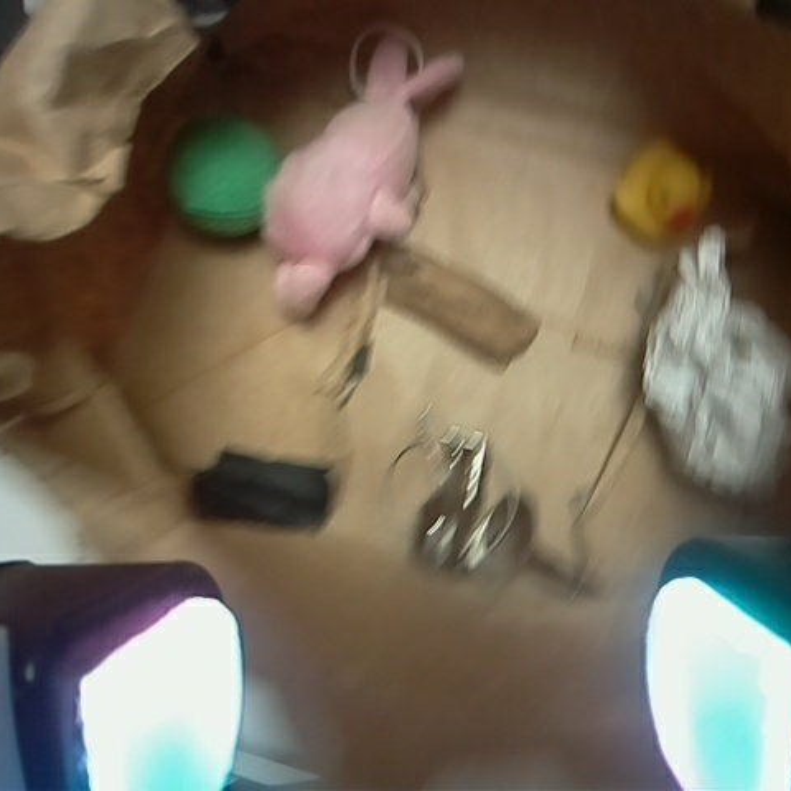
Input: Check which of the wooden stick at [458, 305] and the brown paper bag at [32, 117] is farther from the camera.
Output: the wooden stick
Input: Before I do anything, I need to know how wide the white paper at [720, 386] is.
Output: 4.8 centimetres
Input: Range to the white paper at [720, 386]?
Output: 16.6 centimetres
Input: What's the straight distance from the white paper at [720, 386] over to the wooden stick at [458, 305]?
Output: 9.1 centimetres
